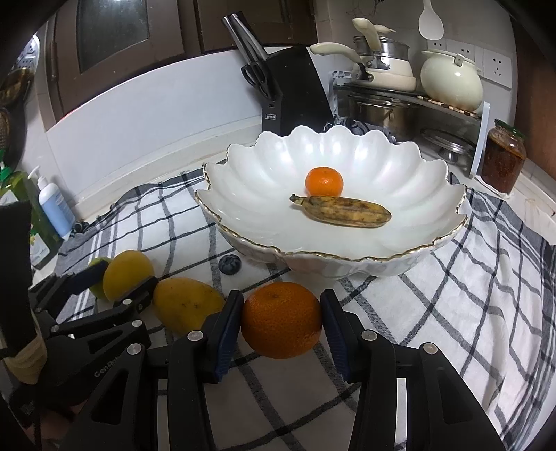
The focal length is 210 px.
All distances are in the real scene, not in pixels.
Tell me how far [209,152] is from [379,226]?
411mm

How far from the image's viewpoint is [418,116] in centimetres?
40.5

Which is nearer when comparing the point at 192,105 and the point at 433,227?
the point at 433,227

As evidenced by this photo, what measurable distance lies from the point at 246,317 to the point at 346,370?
5.8 cm

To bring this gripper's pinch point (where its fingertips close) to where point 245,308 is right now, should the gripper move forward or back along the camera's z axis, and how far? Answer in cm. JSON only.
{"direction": "back", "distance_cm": 2.1}

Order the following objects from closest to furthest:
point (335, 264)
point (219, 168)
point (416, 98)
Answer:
1. point (335, 264)
2. point (219, 168)
3. point (416, 98)

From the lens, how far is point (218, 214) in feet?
0.597

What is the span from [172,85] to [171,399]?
512 mm

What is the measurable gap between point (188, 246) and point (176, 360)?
7.72 inches

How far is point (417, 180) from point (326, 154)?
145 mm

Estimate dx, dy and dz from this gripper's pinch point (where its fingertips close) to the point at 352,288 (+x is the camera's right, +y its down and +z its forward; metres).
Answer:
(0.060, 0.007, 0.045)

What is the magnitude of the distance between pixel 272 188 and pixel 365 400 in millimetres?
272

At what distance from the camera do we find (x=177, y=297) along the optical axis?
0.145m

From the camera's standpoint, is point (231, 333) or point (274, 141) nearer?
point (231, 333)

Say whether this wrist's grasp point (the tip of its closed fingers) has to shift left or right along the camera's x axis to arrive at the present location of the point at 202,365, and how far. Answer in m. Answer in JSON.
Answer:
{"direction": "left", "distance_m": 0.029}

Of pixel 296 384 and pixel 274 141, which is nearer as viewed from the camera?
pixel 296 384

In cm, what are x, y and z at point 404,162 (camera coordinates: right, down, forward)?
(17.3, -10.7, 25.3)

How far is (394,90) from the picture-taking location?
354mm

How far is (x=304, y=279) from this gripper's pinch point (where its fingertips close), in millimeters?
62

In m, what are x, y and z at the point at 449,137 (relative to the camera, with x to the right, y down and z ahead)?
(0.434, -0.262, 0.377)

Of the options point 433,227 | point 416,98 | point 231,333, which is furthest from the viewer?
point 416,98

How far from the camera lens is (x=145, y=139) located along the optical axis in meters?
0.368

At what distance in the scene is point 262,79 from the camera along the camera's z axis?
339mm

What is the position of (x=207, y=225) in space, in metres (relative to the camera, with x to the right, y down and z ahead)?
(-0.094, -0.017, 0.263)

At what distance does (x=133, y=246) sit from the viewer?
251 mm

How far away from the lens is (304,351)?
10.3 centimetres

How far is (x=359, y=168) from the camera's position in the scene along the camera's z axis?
29.7 centimetres
